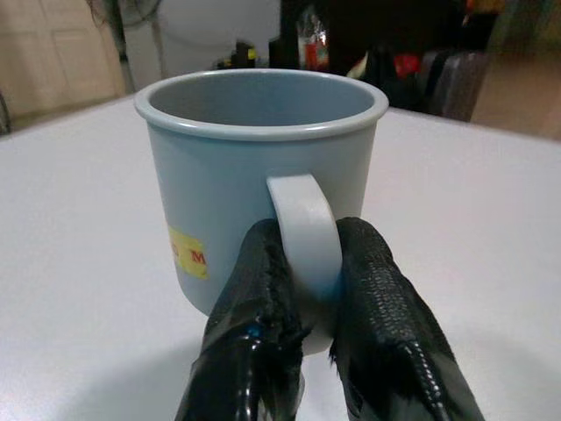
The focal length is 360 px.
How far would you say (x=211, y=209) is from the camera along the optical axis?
10.3 cm

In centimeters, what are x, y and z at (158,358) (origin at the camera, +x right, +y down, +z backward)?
(-7.1, 8.8, -20.4)

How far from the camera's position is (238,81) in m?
0.153

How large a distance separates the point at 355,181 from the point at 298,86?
0.064m

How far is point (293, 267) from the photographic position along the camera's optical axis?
0.239 ft

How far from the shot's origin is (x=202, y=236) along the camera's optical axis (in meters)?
0.112

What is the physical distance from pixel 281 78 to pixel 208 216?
8.0 cm

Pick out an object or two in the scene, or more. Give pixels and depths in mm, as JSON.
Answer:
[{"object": "light blue metal mug", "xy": [254, 183], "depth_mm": 93}]

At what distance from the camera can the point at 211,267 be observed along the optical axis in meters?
0.117

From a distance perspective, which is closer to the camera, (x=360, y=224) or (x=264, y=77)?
(x=360, y=224)

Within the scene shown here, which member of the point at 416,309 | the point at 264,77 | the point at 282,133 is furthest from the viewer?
the point at 264,77

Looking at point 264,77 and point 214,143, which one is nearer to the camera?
point 214,143

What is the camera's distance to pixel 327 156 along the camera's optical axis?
9.3 cm

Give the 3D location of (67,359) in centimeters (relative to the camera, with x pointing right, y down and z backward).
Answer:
(-12.3, 8.8, -20.4)

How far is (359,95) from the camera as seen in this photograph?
0.430 ft

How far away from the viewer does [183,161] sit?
99 mm

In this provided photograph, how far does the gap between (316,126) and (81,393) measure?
19.4 centimetres

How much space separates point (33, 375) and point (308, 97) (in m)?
0.210
